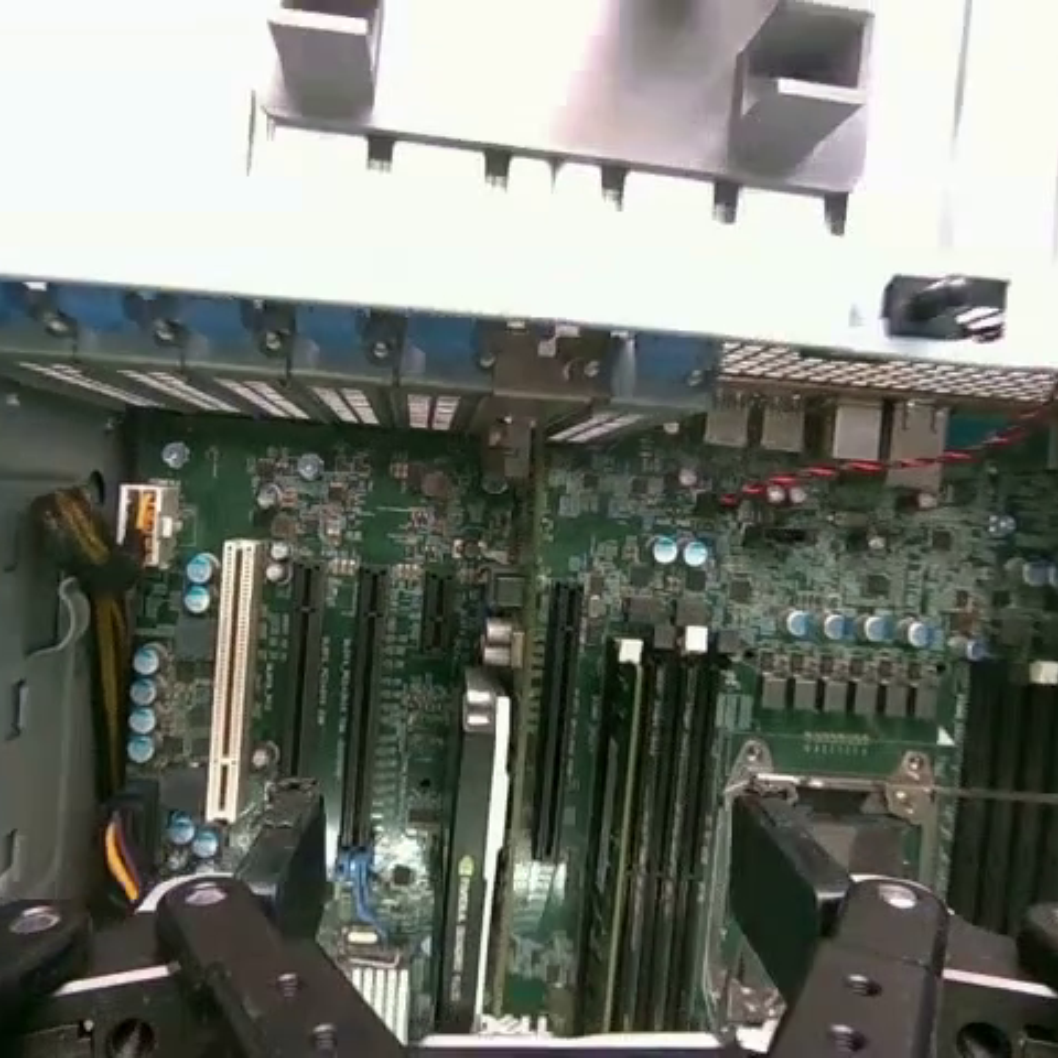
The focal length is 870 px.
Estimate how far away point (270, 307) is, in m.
0.16
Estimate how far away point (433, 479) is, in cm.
27.6
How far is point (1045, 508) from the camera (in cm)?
29.0
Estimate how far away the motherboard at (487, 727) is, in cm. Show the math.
True span: about 27.3 cm
Edges: (129, 724), (964, 731)
Span in pixels = sqrt((964 - 129)^2 + (731 - 724)^2) = 835 px
Depth = focal length * true span / span in pixels = 870 * 27.3 / 835 = 28.4 cm
